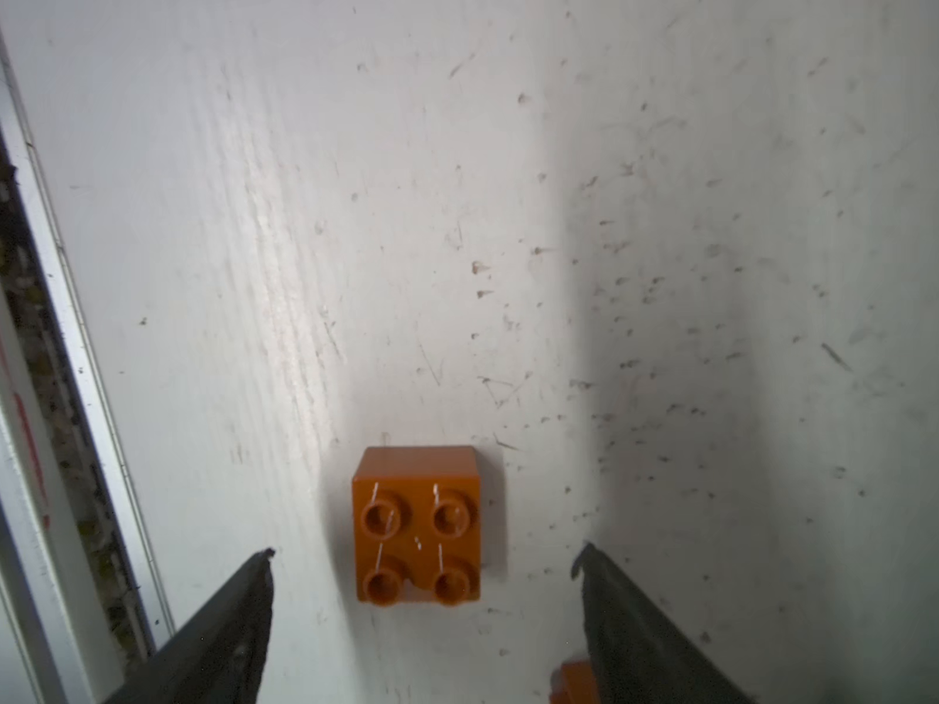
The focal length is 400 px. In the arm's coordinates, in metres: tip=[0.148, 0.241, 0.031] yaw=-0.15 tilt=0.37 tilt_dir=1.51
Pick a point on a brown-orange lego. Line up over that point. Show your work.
Brown-orange lego: at (417, 526)
Going straight down, the gripper lands at: (425, 563)
Gap right in the picture ≈ -0.001 m
Gap up in the picture ≈ 0.009 m
Picture right, in the arm's axes = (cos(yaw), sin(yaw)) = (cos(-0.15), sin(-0.15)) = (0.989, -0.149)
Picture up, in the arm's axes = (-sin(yaw), cos(yaw)) = (0.149, 0.989)
Move = gap right · picture right + gap up · picture up = -0.001 · (0.989, -0.149) + 0.009 · (0.149, 0.989) = (0.000, 0.009) m
Target = tip + move = (0.148, 0.241) + (0.000, 0.009) = (0.148, 0.250) m
Distance to move = √(0.000² + 0.009²) = 0.009 m
Lined up to begin with (within 0.02 m)? 0.009 < 0.02, so yes
